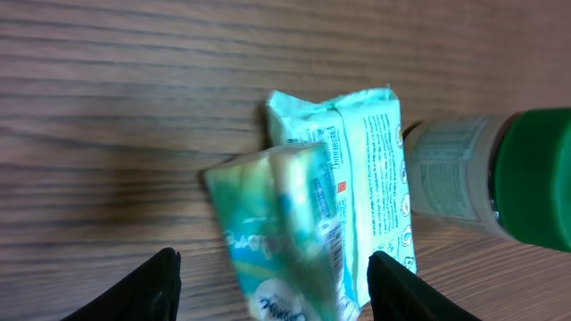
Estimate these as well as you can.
Point (x=472, y=132) is how far from the camera, in mm? Tell me briefly.
Estimated at 148 mm.
In terms of distance to the camera, which is greater: point (x=239, y=146) or point (x=297, y=247)? Tell me briefly.
My answer is point (x=239, y=146).
Range to point (x=111, y=281), in mm? Tell me briefly.
121 mm or so.
how far between point (x=373, y=26) and point (x=111, y=281)
(Unit: mm) Tell me briefly.
roughly 195 mm
